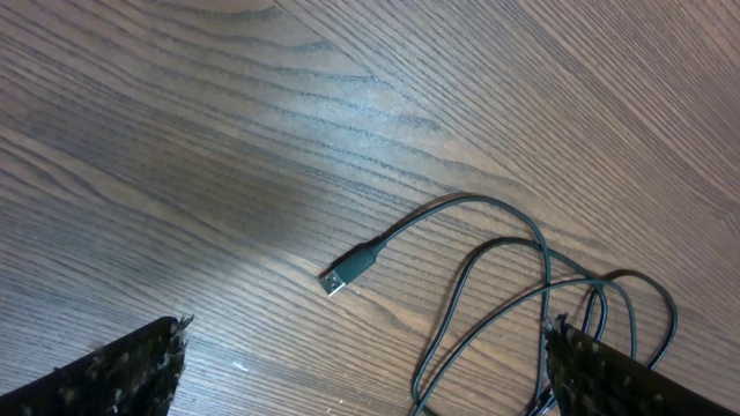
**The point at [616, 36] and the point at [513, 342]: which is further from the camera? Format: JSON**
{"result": "point at [513, 342]"}

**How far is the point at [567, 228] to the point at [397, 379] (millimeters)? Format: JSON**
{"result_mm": 176}

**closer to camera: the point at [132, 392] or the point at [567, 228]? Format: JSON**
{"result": "point at [132, 392]"}

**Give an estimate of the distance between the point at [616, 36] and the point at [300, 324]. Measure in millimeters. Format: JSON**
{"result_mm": 298}

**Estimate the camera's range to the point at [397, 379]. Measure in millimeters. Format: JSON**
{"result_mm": 283}

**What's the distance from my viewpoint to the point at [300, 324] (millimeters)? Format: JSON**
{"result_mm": 249}

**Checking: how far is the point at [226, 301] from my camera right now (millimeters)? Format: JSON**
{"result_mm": 231}

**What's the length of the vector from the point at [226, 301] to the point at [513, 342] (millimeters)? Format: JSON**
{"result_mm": 227}

